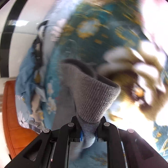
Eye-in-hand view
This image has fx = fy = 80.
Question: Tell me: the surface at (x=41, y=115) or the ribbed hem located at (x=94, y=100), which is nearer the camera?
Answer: ribbed hem located at (x=94, y=100)

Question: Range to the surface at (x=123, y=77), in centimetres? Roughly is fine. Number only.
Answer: 12

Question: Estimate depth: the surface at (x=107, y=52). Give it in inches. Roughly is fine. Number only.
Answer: 5

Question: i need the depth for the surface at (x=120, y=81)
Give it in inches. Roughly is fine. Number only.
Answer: 5

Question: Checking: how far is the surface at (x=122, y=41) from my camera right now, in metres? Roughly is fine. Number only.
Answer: 0.11

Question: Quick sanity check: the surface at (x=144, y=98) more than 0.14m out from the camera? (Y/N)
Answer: N

